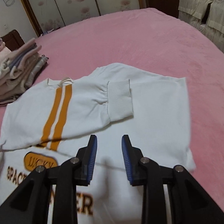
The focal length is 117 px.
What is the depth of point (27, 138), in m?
0.204
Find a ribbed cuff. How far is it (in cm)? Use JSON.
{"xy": [120, 98], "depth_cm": 22.0}
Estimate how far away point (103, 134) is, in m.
0.189
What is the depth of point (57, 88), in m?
0.283
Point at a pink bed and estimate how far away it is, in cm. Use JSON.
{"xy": [146, 39], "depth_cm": 35.9}
